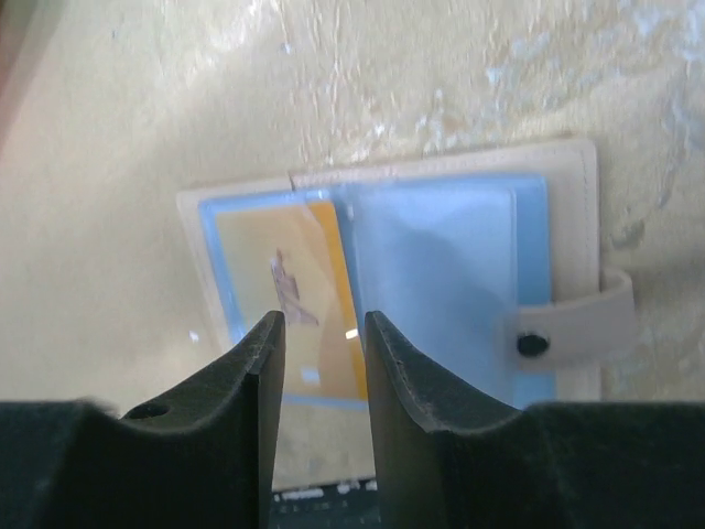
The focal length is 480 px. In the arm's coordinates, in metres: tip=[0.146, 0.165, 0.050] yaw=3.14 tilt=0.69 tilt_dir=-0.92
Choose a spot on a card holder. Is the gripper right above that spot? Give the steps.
Card holder: at (437, 276)
Where the gripper would land: (371, 279)
Gap right in the image: about 0.024 m
Gap up in the image: about 0.004 m
Image right, in the arm's axes = (cos(yaw), sin(yaw)) = (cos(3.14), sin(3.14)) = (-1.000, 0.002)
Image up, in the arm's axes = (-sin(yaw), cos(yaw)) = (-0.002, -1.000)
Move = gap right * image right + gap up * image up = 0.024 * (-1.000, 0.002) + 0.004 * (-0.002, -1.000) = (-0.024, -0.004) m
Target = tip + move = (0.146, 0.165) + (-0.024, -0.004) = (0.122, 0.161) m
Distance to move = sqrt((-0.024)^2 + (-0.004)^2) = 0.024 m
Lined up (within 0.02 m)? 0.024 >= 0.02, so no
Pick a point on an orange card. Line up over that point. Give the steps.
Orange card: at (289, 276)
Where the gripper would land: (371, 279)
Gap right in the image: about -0.034 m
Gap up in the image: about -0.003 m
Image right, in the arm's axes = (cos(yaw), sin(yaw)) = (cos(3.14), sin(3.14)) = (-1.000, 0.002)
Image up, in the arm's axes = (-sin(yaw), cos(yaw)) = (-0.002, -1.000)
Move = gap right * image right + gap up * image up = -0.034 * (-1.000, 0.002) + (-0.003) * (-0.002, -1.000) = (0.034, 0.003) m
Target = tip + move = (0.146, 0.165) + (0.034, 0.003) = (0.180, 0.168) m
Distance to move = sqrt(0.034^2 + 0.003^2) = 0.034 m
Lined up already (within 0.02 m)? 0.034 >= 0.02, so no
